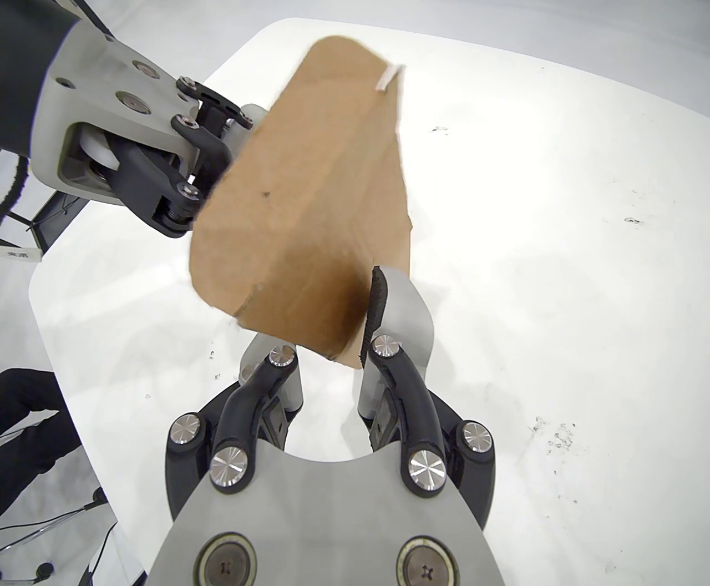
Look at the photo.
In this image, the surface at <469, 46> is behind the surface at <549, 82> by roughly 46 mm.
The distance between the lens and the surface at <186, 273> is 282 mm.
The surface at <558, 359> appears at a camera distance of 166 mm.
The distance of the surface at <186, 273> from the surface at <469, 46> is about 411 mm.
Comparing the surface at <373, 420> with the surface at <138, 521>, the nearer to the camera is the surface at <373, 420>.
The surface at <475, 360> sits 181 mm from the camera.
